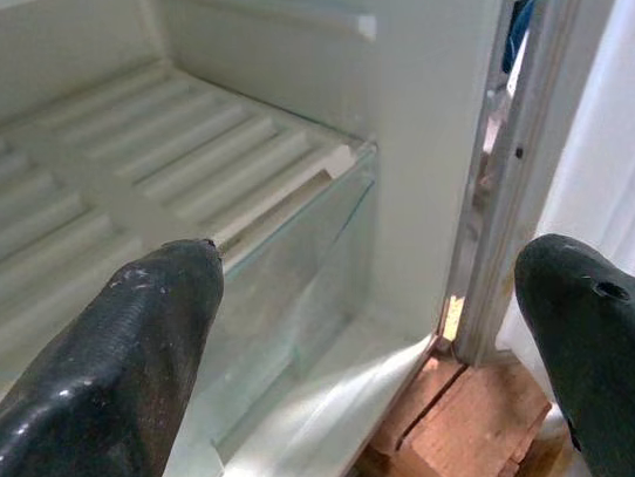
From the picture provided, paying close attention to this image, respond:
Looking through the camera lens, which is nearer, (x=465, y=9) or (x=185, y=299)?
(x=185, y=299)

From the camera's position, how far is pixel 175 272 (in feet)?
0.27

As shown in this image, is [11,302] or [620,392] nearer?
[620,392]

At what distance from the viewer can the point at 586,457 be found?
7.5cm

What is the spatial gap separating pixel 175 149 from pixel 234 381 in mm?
182

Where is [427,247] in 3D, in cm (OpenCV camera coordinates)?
(10.0, 0.9, 43.3)

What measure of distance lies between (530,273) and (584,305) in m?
0.02

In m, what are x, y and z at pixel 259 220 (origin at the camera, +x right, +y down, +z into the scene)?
(-0.038, -0.011, 0.315)

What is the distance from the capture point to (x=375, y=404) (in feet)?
1.48

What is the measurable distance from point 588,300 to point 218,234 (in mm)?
234

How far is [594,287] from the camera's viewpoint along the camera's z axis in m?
0.07

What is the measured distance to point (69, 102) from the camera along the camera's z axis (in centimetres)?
41.5

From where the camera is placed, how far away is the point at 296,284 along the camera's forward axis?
392 millimetres

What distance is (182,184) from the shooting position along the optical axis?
0.31 m

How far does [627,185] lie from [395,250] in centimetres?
22.0

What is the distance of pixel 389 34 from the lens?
32.3 centimetres

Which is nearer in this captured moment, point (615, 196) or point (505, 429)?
point (615, 196)

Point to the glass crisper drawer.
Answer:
(302, 277)
